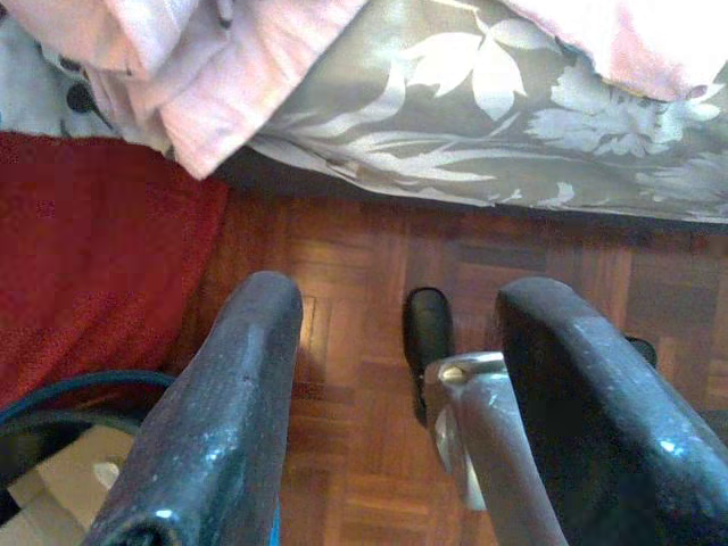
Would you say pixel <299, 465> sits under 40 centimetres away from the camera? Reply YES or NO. NO
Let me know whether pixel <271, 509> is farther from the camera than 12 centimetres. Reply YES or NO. NO
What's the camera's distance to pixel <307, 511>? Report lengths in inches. 27.4 inches.
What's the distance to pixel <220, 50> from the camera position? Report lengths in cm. Its depth is about 25.1 centimetres.
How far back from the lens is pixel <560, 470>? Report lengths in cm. Somewhere near 7.2 centimetres.
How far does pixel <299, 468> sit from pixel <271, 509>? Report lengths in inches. My estimate is 26.8 inches.
